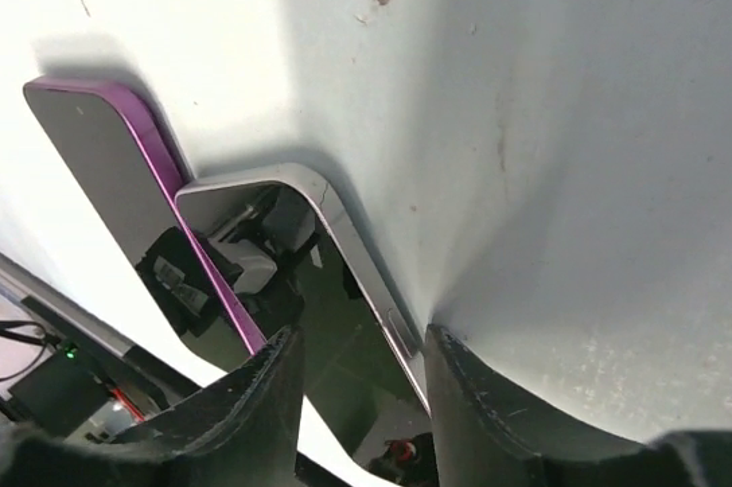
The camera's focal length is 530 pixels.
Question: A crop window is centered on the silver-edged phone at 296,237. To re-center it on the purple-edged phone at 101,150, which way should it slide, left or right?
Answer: Left

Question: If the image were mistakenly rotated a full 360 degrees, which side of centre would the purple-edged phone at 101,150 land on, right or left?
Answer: Left

